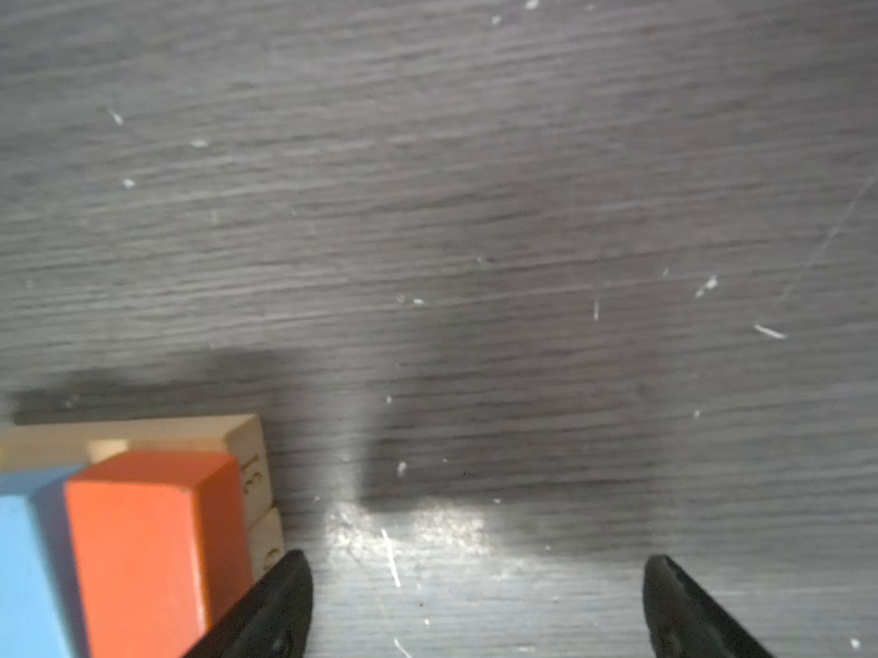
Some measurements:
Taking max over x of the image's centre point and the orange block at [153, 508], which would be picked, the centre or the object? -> the centre
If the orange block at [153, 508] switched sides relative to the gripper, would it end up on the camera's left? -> no
